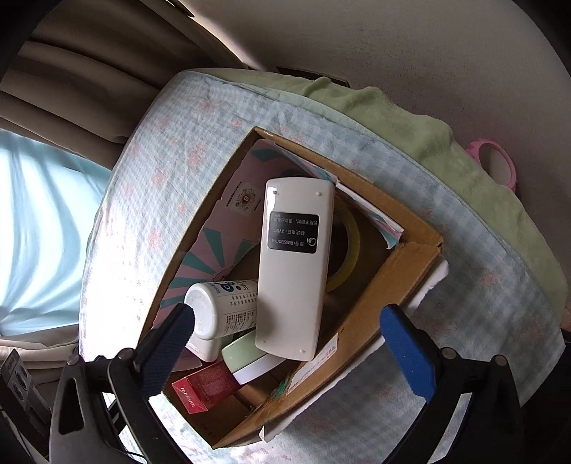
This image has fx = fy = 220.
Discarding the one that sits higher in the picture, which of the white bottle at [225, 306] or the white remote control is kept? the white bottle
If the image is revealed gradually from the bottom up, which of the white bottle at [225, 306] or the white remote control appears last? the white remote control
